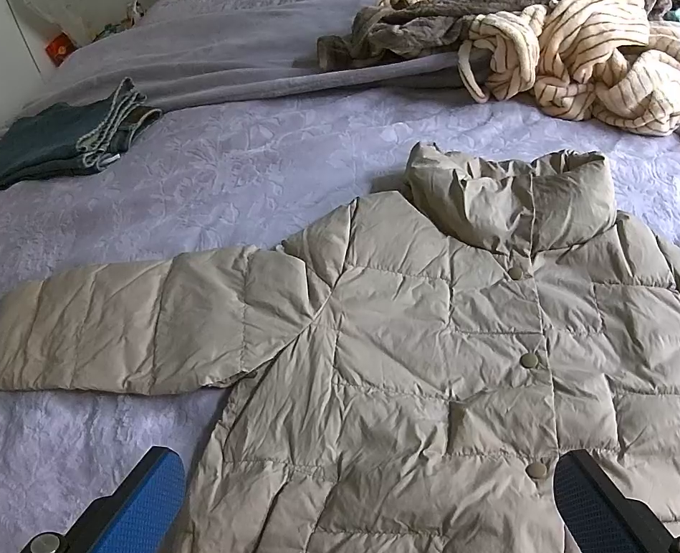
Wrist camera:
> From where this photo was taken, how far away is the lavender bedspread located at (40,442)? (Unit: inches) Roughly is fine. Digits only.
14
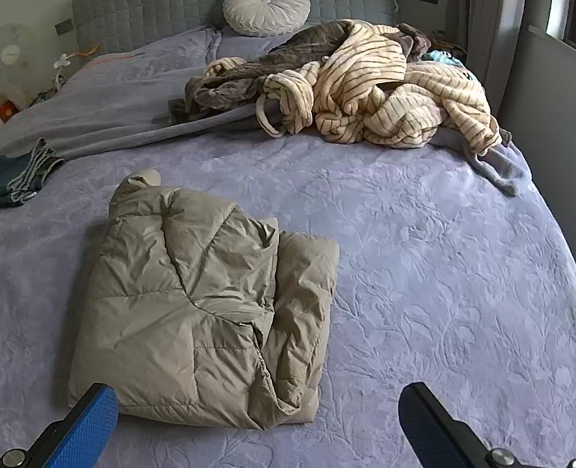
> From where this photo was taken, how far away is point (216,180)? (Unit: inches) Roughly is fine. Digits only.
25
